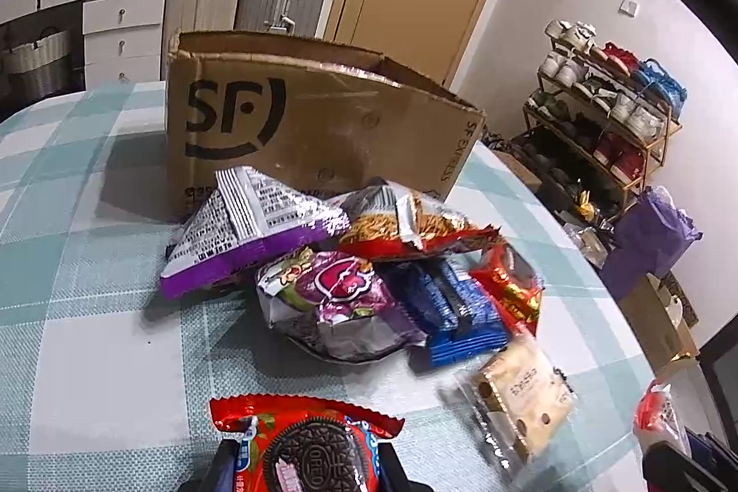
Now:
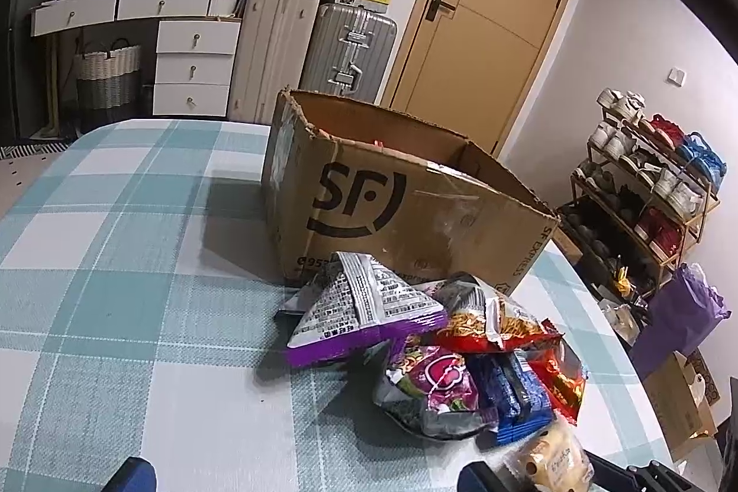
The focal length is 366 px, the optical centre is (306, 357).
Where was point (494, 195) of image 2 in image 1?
[396, 89]
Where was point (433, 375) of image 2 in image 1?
[325, 282]
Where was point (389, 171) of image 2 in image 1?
[263, 78]
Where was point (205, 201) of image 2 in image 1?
[106, 158]
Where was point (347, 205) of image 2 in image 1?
[223, 122]
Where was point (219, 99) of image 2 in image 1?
[151, 69]
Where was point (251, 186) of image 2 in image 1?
[154, 136]
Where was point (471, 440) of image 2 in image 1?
[401, 361]
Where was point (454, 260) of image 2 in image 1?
[365, 167]
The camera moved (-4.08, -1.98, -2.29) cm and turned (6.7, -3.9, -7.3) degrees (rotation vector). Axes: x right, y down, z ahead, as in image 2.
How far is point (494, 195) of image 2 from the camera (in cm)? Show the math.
Same point in image 1: (396, 89)
Lens distortion: too large to triangulate
Depth ≈ 19.6 cm
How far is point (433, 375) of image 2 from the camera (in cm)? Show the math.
Same point in image 1: (325, 282)
Lens distortion: small
With the camera's turn undone = (325, 282) rotated by (-6.7, 3.9, 7.3) degrees = (356, 330)
Shift in x = 356 - 433 = -77 px
Pixels from centre = 356 - 306 = 50 px
Depth = (focal length * move right - pixels from centre * move ahead) / shift = (366 * (-4.08) - 50 * (-2.29)) / (-77) = (-1493.28 - (-114.5)) / (-77) = -1378.78 / (-77) = 17.9 cm
